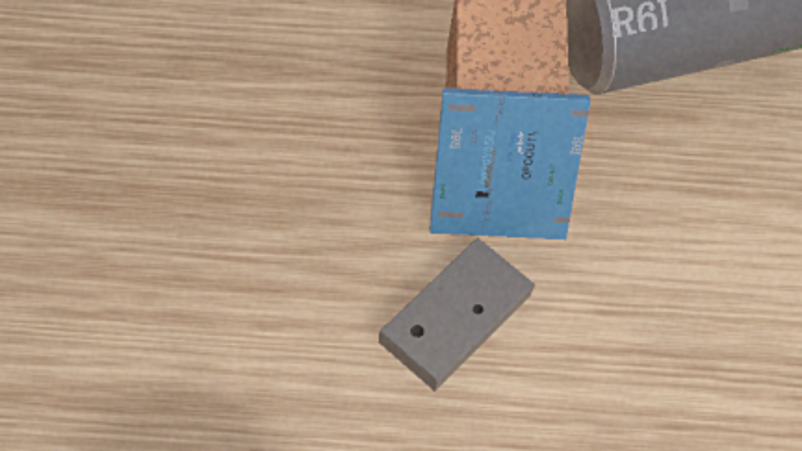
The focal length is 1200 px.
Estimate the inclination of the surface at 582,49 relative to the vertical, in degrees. 0
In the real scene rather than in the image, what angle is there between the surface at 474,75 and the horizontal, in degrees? 0
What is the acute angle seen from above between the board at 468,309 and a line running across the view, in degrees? 48
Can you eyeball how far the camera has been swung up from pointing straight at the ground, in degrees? 29
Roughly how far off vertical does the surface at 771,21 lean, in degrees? 27
